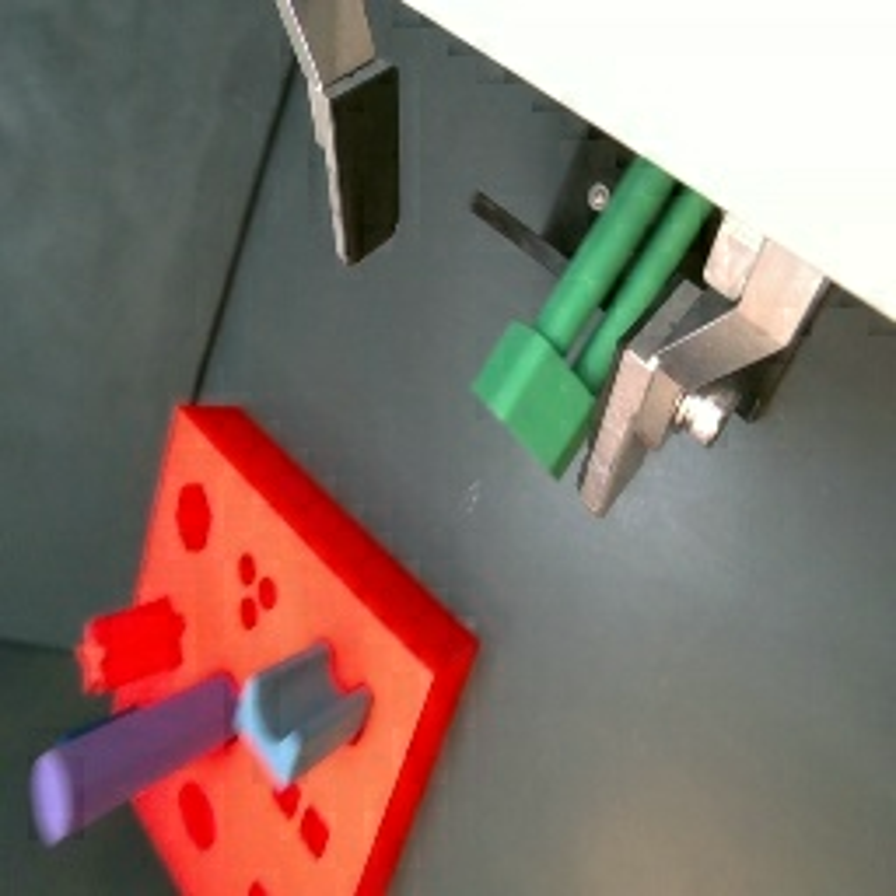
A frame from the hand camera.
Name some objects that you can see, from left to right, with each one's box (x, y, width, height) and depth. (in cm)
purple cylinder: [32, 676, 202, 171]; 26.2 cm
red board with holes: [116, 406, 360, 490]; 33.0 cm

